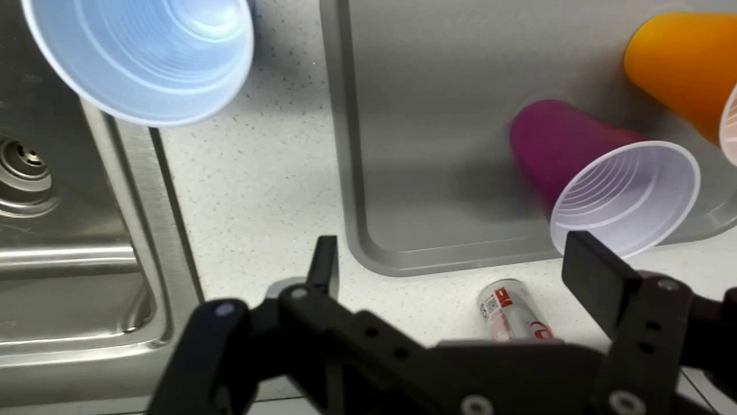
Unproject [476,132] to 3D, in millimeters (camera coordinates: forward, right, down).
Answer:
(359, 89, -64)

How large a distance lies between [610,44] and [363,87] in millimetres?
194

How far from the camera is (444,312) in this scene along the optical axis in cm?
47.4

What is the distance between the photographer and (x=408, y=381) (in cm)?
7.7

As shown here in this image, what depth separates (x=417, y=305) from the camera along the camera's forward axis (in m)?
0.466

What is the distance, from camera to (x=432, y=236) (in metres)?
0.416

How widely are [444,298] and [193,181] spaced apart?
0.282m

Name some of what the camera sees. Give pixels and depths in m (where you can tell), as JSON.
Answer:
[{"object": "orange cup", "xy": [682, 67], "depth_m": 0.277}, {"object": "purple cup", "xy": [555, 150], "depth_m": 0.303}, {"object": "blue cup", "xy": [149, 74]}]

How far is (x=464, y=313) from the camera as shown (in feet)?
1.573

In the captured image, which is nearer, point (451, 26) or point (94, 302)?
point (451, 26)

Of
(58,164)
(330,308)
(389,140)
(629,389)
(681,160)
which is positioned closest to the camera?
(629,389)

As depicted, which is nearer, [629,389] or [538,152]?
[629,389]

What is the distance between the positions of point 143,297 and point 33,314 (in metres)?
0.126

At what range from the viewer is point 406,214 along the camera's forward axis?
0.400m

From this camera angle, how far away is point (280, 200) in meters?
0.380

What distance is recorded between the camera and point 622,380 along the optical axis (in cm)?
7.5

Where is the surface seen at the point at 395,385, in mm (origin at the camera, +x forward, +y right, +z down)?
(78, 4, 33)

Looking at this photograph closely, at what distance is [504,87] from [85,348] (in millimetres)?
491
